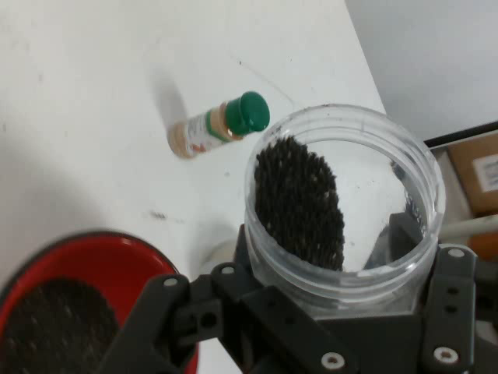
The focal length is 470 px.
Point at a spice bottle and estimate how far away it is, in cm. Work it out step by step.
Position in the image: (243, 116)
Edges: (211, 109), (226, 142)
Apparent span = √((226 − 211)² + (142 − 109)²) = 36 px
Real span ≈ 3.3 cm
Distance = focal length × real span ÷ apparent span = 470 × 3.3 ÷ 36 = 43.1 cm
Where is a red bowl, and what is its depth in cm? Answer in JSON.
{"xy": [117, 262], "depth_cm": 34.0}
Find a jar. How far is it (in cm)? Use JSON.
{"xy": [362, 149], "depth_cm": 18.4}
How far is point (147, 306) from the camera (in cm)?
12.5
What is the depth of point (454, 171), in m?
1.361
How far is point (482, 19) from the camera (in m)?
0.986
